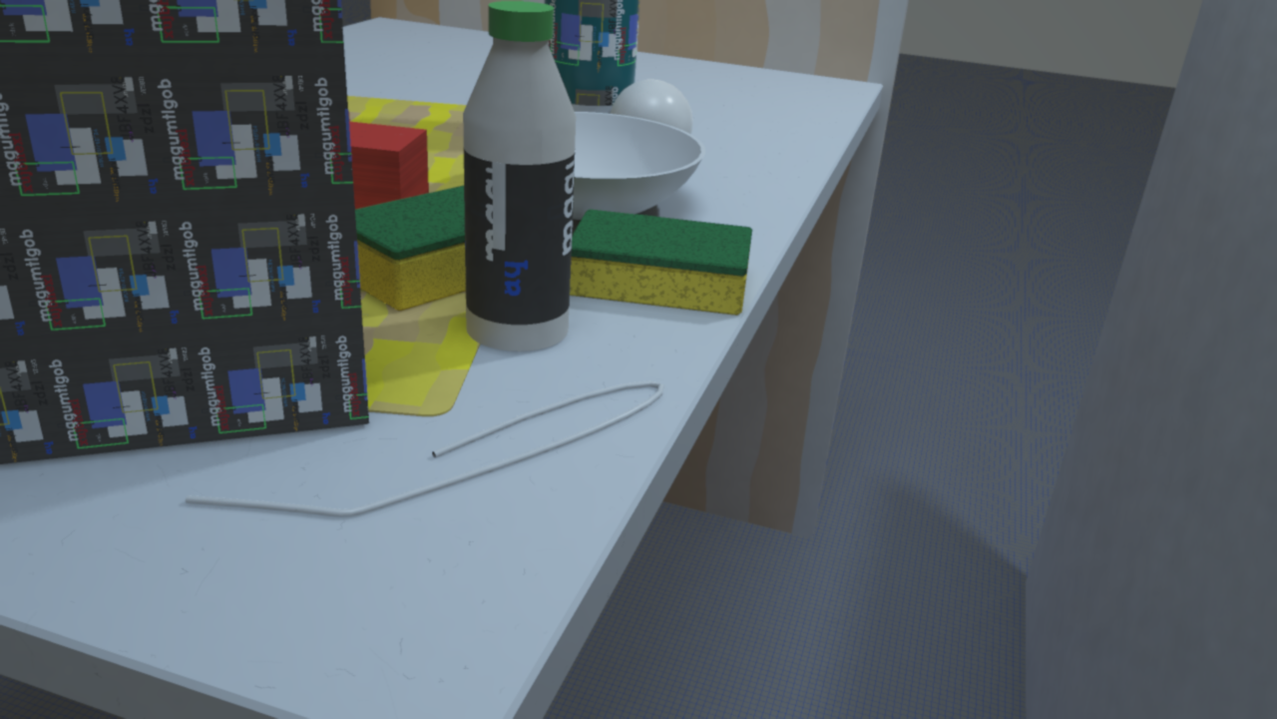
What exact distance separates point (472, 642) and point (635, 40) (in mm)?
597

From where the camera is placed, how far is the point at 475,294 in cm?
52.2

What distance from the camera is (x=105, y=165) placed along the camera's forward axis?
374mm

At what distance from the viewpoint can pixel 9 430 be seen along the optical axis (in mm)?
407

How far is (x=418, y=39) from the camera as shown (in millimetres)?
1215

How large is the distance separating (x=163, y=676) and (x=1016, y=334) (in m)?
2.011

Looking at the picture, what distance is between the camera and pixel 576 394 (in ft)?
1.624

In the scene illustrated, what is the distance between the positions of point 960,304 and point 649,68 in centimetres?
128.3

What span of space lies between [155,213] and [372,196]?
27.3 cm

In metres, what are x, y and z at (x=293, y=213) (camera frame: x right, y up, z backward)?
(-0.135, 0.057, -0.403)

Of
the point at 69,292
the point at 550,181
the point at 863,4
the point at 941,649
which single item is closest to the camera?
the point at 69,292

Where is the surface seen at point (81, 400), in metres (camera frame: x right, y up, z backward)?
(-0.223, -0.017, -0.411)

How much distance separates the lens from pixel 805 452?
1.396 meters

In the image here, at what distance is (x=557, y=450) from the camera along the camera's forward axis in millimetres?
450

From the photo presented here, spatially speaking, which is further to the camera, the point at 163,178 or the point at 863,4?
the point at 863,4

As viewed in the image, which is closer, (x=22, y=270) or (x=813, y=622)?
(x=22, y=270)

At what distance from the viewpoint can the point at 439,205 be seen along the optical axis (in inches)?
23.92

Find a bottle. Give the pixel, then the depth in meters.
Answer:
(518, 186), 0.487 meters
